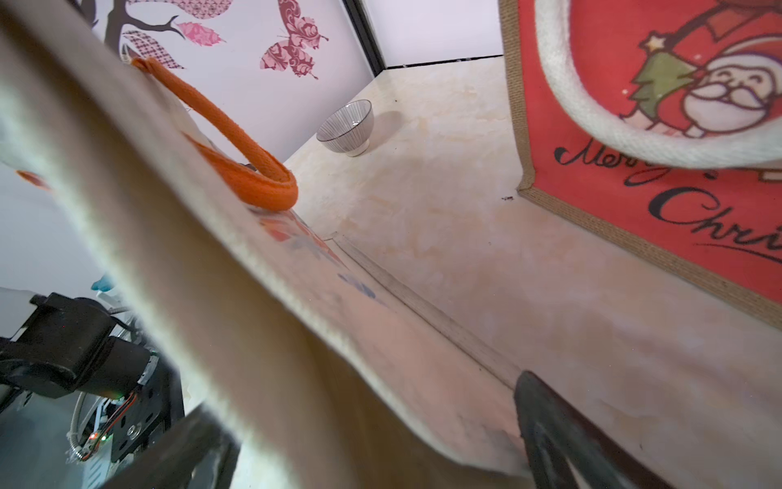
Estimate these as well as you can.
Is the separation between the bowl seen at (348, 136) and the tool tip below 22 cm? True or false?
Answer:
False.
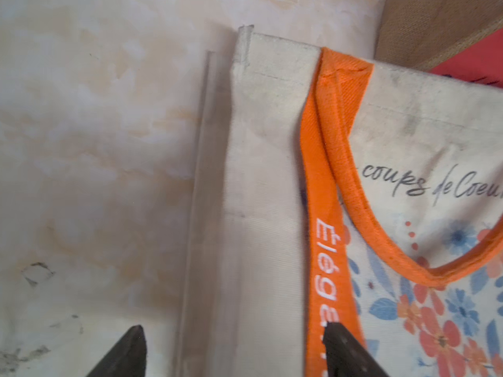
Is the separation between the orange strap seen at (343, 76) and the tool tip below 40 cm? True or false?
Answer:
True.
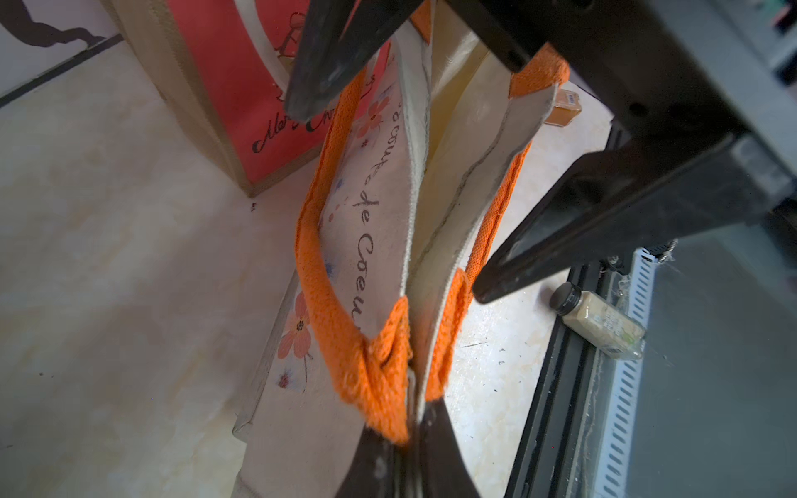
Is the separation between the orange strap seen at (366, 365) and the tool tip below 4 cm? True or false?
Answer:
True.
